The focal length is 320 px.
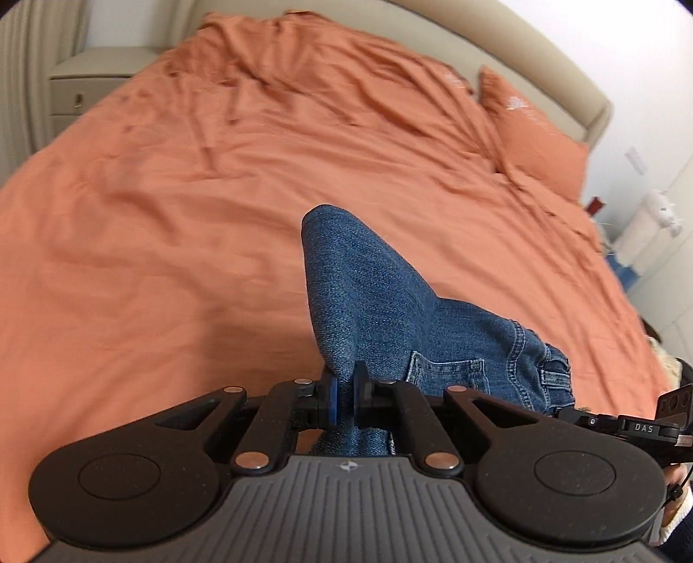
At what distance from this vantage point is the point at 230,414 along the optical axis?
77 mm

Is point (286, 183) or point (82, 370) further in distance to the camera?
point (286, 183)

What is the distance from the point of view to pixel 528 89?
1044mm

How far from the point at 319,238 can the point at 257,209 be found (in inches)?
9.78

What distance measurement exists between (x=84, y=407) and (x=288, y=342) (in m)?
0.20

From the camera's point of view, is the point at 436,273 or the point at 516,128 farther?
the point at 516,128

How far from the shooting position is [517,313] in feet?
1.65

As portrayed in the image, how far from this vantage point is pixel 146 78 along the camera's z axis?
0.56 metres

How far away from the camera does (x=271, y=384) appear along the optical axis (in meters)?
0.27

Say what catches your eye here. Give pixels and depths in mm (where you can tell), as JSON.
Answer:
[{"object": "beige headboard", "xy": [542, 65], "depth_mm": 954}, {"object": "blue denim pants", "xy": [368, 295]}, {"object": "nightstand", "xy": [87, 87]}, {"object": "orange bedspread", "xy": [173, 225], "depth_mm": 314}, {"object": "back pocket", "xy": [446, 373]}, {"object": "orange pillow", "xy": [533, 134], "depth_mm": 983}]

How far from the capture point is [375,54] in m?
0.72

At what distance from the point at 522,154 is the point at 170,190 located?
1163 mm

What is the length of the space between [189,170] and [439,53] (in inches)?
41.61

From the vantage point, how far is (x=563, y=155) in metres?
1.04

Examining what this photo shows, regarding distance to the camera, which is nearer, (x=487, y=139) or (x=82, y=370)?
(x=82, y=370)

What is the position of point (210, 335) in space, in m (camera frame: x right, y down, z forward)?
(-0.127, 0.044, 0.275)

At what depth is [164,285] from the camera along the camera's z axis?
27.9cm

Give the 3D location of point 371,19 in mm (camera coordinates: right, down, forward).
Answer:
(81, -936, 825)
